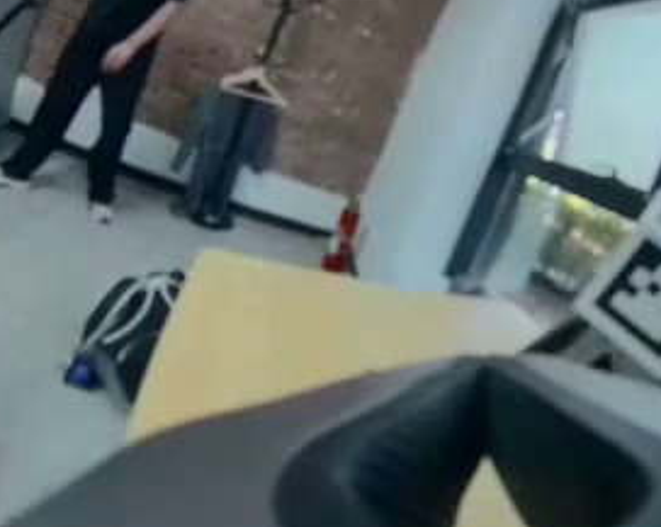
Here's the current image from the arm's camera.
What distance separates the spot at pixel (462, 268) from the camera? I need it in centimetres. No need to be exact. 177 centimetres
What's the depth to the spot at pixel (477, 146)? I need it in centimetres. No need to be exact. 153 centimetres
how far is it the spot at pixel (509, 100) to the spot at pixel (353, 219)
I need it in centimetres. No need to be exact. 118 centimetres
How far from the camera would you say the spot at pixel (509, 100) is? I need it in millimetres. 1432 millimetres
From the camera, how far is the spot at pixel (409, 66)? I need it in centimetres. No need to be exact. 241 centimetres
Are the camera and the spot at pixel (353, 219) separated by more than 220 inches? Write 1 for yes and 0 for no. 0
